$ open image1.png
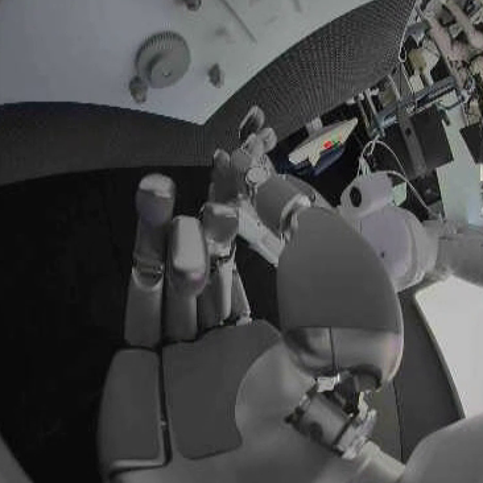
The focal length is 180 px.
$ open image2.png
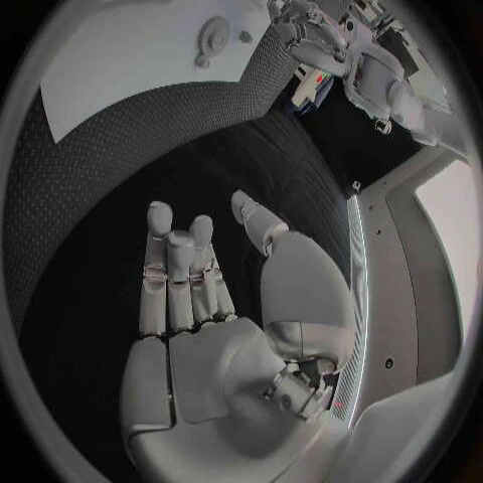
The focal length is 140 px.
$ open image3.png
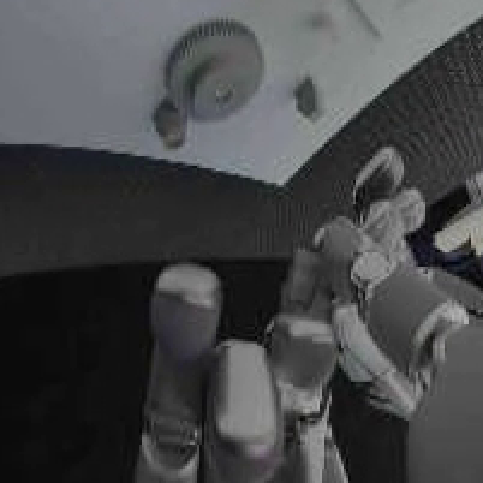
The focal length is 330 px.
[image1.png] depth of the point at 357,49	8.6 in
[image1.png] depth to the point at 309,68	10.1 in
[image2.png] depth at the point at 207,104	10.5 in
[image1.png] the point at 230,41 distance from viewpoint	6.2 in
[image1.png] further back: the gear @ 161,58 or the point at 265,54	the point at 265,54
